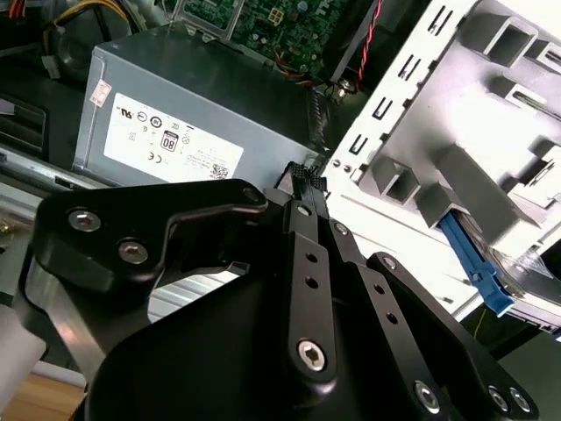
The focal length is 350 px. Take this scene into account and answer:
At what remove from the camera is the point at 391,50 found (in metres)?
0.169

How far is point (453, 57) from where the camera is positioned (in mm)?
312

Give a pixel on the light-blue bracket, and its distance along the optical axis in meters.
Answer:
[478,262], 0.300 meters

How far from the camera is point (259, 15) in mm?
288

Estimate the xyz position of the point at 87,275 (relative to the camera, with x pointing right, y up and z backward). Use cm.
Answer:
(-3.7, -1.3, -6.6)

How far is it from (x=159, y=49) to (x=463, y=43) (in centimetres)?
25.9

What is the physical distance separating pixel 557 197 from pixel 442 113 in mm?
177

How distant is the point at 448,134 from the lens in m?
0.351

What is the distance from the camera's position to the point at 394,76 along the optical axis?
165 mm

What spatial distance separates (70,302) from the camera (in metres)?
0.067

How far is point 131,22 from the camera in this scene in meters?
0.281

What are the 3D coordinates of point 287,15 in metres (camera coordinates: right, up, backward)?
(0.007, 0.160, -0.285)

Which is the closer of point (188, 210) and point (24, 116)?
point (188, 210)

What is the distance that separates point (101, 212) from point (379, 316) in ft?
0.224

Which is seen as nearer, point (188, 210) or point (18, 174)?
point (188, 210)

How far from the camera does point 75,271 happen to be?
67 millimetres

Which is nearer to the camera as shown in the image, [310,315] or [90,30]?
[310,315]

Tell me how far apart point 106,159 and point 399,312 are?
19.4 cm
